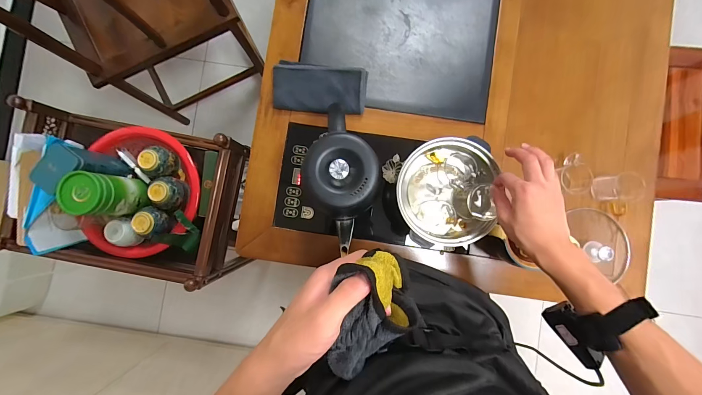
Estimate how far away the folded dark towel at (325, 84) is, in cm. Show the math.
Opposite edges: (272, 84), (366, 92)
True size: about 17.4 cm
Size in the image = sqrt((366 - 272)^2 + (92 - 84)^2) = 94 px
Focal length: about 300 px
Distance from the camera = focal length * true size / size in the image = 300 * 17.4 / 94 = 55.5 cm
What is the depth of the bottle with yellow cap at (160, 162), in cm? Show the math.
Opposite edges: (136, 162), (179, 162)
True size: about 9.4 cm
Size in the image = 179 - 136 = 43 px
Distance from the camera = focal length * true size / size in the image = 300 * 9.4 / 43 = 65.6 cm
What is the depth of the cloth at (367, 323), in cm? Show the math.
Opposite edges: (357, 259), (357, 374)
True size: about 9.8 cm
Size in the image = 374 - 259 = 115 px
Distance from the camera = focal length * true size / size in the image = 300 * 9.8 / 115 = 25.6 cm
